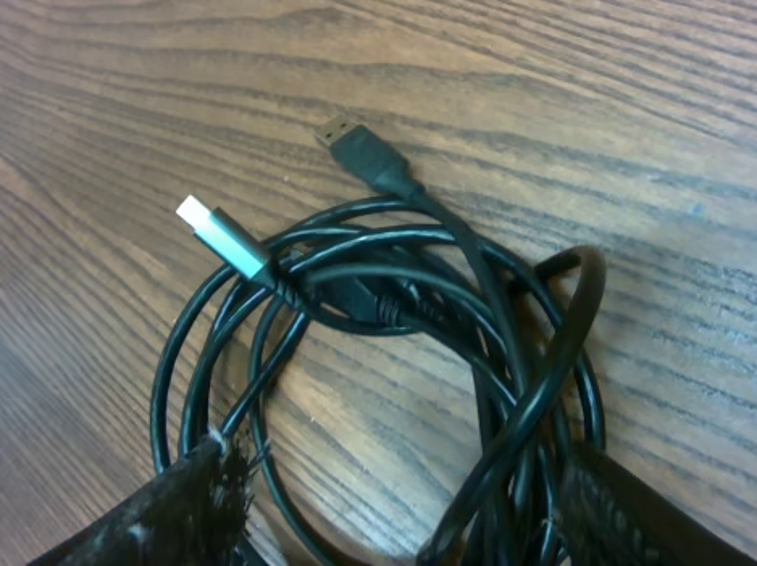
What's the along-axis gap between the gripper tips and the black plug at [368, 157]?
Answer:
About 10.5 centimeters, forward only.
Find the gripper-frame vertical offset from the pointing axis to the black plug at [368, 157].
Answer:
Move the gripper 3.3 centimeters up.
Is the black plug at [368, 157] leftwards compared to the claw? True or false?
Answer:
True
